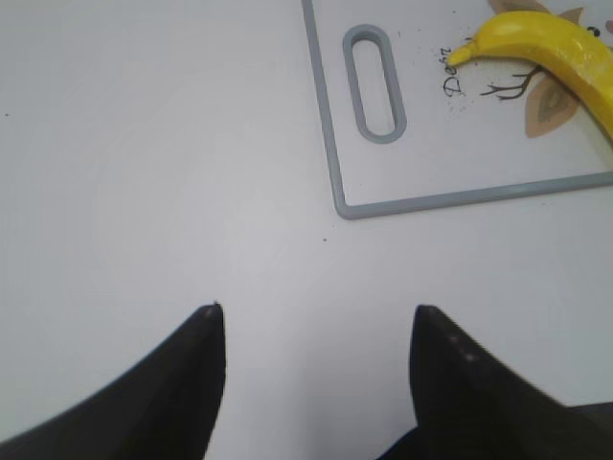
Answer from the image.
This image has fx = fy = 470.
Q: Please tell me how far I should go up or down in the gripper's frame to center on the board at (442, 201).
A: down 4.3 cm
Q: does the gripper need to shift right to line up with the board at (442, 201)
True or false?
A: true
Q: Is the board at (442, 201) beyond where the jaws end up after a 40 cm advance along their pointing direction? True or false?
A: false
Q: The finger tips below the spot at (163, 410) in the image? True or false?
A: false
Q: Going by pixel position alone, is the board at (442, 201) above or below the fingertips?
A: above
